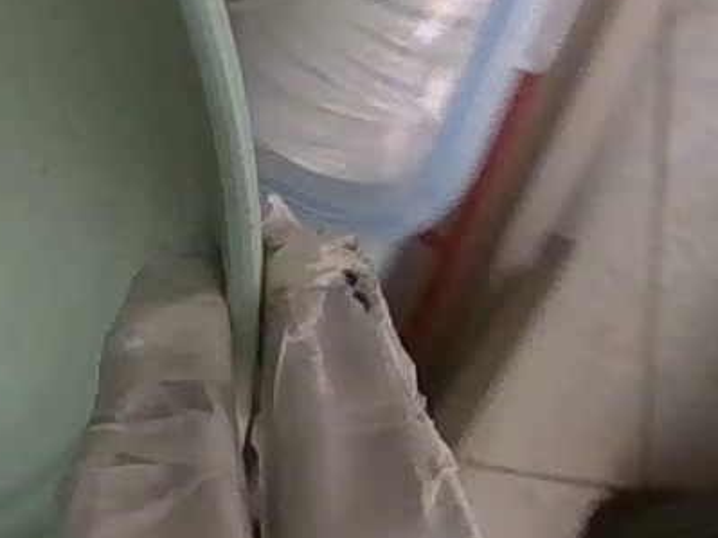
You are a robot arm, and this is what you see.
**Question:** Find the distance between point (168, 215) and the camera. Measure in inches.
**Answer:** 5.8 inches

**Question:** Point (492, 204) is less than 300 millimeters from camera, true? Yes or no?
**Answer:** no

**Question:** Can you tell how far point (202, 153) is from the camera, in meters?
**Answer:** 0.134 meters

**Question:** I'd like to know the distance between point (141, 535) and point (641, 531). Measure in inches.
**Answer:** 18.8 inches

